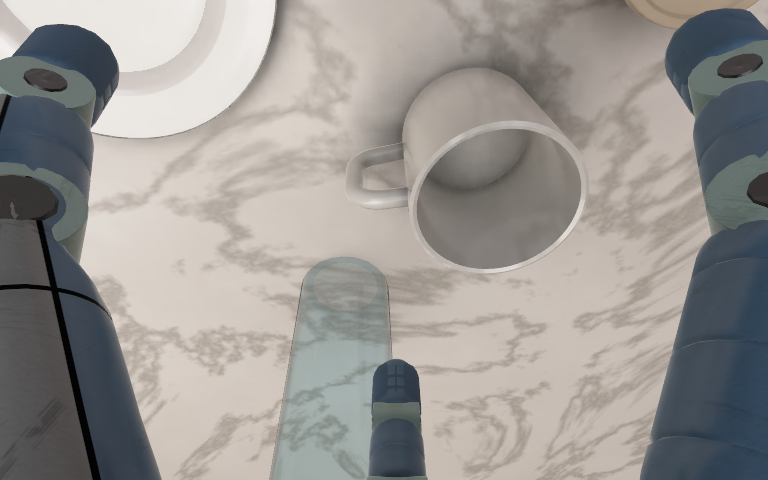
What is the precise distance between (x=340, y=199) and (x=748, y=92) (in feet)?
0.952

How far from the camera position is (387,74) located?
0.301m

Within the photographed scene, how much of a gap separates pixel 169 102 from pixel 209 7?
0.206 feet

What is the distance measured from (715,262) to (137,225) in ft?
1.244

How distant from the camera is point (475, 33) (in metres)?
0.288

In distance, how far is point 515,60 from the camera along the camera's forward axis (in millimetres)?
298

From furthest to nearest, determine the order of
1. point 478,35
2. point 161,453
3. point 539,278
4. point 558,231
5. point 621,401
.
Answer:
point 161,453, point 621,401, point 539,278, point 478,35, point 558,231

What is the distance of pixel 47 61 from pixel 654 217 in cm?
39.5

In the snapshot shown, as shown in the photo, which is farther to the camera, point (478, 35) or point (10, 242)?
point (478, 35)

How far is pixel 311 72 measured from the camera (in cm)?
29.9

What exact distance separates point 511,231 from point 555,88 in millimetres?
100

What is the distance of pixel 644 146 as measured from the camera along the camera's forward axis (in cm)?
33.6

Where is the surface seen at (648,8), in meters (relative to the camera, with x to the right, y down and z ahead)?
(0.129, -0.113, 0.231)

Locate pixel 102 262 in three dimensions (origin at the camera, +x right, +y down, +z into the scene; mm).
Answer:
(-228, 18, 382)

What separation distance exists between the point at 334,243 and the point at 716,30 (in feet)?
1.003

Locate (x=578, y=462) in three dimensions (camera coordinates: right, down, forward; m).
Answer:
(0.242, 0.277, 0.588)

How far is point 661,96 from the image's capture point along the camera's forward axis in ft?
1.032

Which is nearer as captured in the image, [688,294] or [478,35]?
[688,294]

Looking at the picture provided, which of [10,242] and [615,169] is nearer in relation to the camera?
[10,242]

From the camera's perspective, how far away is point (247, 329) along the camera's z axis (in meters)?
0.433

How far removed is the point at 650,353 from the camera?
469 millimetres

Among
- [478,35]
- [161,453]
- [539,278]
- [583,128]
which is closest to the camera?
[478,35]

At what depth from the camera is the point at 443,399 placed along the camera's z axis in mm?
504
